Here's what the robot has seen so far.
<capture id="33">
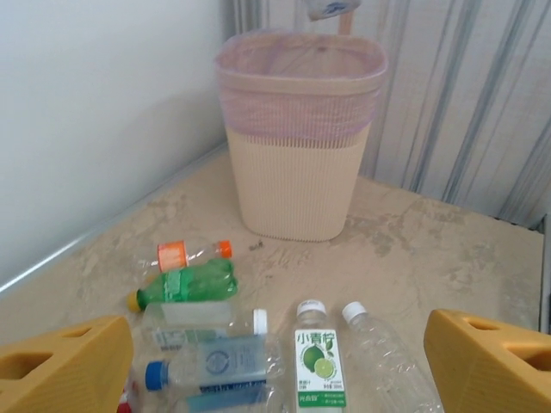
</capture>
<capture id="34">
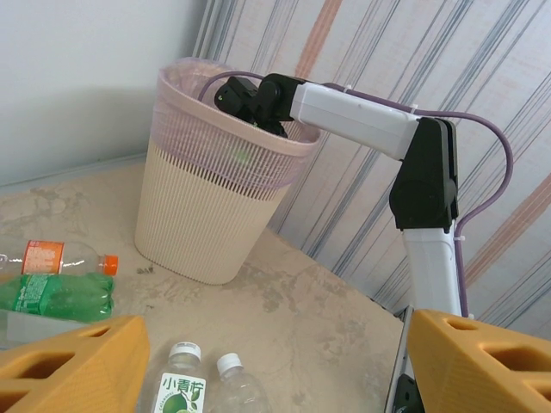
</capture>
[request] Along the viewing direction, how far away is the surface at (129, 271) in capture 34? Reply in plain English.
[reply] The surface at (129, 271) in capture 34 sits about 54.2 centimeters away.
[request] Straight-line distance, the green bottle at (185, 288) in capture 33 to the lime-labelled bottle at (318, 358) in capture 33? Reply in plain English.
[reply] ~20.4 centimeters
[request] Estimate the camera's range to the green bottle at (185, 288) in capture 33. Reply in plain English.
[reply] Maybe 47.4 centimeters.
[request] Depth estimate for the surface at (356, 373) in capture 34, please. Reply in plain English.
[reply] It's roughly 55.5 centimeters from the lens.
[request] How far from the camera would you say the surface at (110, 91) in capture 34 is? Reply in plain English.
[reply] Somewhere near 74.5 centimeters.
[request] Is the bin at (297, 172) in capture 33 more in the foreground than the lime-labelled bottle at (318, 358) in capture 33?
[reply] no
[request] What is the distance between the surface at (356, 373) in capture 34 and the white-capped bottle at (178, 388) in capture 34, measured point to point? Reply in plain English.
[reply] Roughly 31.1 centimeters in a straight line.
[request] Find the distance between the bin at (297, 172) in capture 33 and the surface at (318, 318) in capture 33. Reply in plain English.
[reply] Roughly 21.0 centimeters.
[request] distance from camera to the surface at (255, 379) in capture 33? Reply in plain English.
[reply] Depth: 37.8 centimeters.
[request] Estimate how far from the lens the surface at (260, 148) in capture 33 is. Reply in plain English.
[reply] The surface at (260, 148) in capture 33 sits about 49.1 centimeters away.
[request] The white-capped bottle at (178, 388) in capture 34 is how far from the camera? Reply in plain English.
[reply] That's 38.2 centimeters.
